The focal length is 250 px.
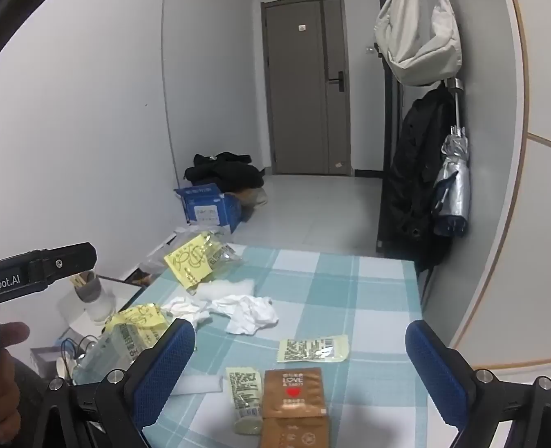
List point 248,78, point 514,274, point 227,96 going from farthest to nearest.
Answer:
point 248,78, point 227,96, point 514,274

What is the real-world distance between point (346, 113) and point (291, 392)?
249.2cm

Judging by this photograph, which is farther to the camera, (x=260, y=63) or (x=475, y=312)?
(x=260, y=63)

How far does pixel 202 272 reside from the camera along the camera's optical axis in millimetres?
394

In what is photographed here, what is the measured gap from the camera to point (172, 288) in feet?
1.329

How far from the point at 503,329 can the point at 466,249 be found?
0.705ft

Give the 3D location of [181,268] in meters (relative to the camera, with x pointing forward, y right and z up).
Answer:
(0.400, -0.159, -0.071)

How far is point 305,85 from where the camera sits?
2283 millimetres

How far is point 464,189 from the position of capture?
1.261 ft

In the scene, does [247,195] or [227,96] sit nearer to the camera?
[247,195]

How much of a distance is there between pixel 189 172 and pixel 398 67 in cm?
121.7

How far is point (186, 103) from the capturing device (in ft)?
4.679

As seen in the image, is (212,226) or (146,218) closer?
(146,218)

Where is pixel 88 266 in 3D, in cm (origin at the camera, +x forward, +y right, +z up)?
(13.7, -13.0, -2.5)

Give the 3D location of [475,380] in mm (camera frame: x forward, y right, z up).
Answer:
(46, 59, -46)

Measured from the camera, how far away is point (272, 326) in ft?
1.030

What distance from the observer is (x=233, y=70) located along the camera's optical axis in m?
1.909

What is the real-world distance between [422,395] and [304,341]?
0.505 feet

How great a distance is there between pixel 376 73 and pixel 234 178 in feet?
5.767

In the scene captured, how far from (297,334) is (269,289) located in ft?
0.327

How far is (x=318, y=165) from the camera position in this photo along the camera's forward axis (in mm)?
2595

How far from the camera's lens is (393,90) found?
0.846 m

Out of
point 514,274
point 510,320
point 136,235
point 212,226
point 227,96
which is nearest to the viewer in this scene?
point 514,274
